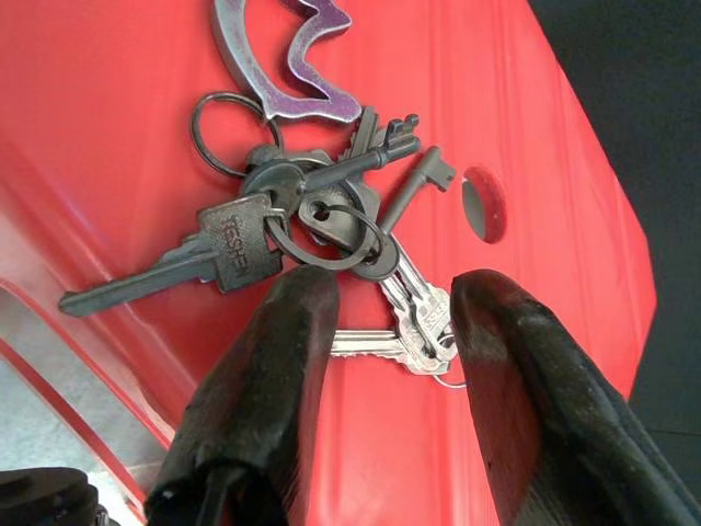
Determine the distance from the keys seen at (297, 214) to the spot at (135, 116). (in centimeters) Digits only.
4.3

Determine the distance from the spot at (343, 338) to the spot at (110, 153). (in centimeters) Digits only.
7.0

Determine the distance from the spot at (485, 209) to the spot at (206, 328). (in centimeters) Digits only.
12.4

Determine the distance from the spot at (223, 183) to the spot at (77, 71). (in centimeters) Digits only.
3.8

At what distance from the camera does the spot at (223, 183) appear, in centimeters? Digits only.
11.1

What is the depth value of the keys seen at (297, 214), in centimeters? Digits only.
11.3

Looking at this photo, what's the depth of the spot at (343, 338), in centimeters? Digits only.
11.7

Work out how far the spot at (110, 153) is from the camera's viewpoint. (in centimeters) Digits only.
9.7

